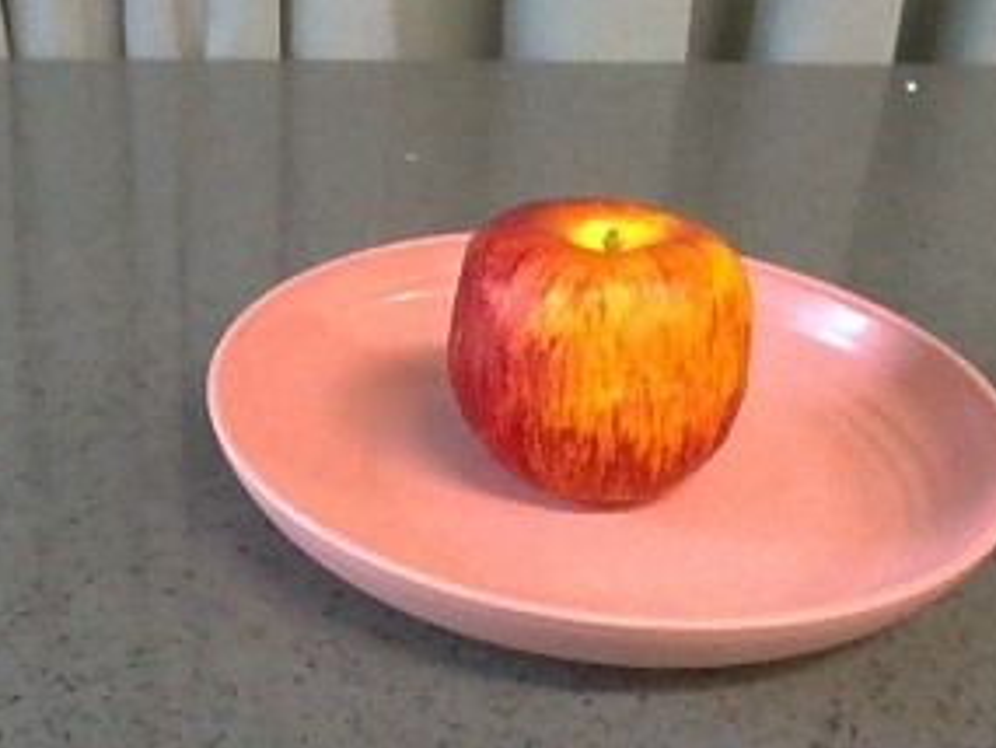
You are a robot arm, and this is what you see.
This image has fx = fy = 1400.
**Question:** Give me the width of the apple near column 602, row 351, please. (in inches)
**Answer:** The apple near column 602, row 351 is approximately 2.7 in in width.

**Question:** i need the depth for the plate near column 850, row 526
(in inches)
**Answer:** The plate near column 850, row 526 lies at roughly 12.9 in from the camera.

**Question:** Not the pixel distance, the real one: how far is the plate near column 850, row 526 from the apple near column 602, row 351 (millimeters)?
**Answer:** The 3D distance between the plate near column 850, row 526 and the apple near column 602, row 351 comes to 80 mm.

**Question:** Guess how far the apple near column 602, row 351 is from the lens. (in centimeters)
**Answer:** The apple near column 602, row 351 is at a depth of 30.3 cm.

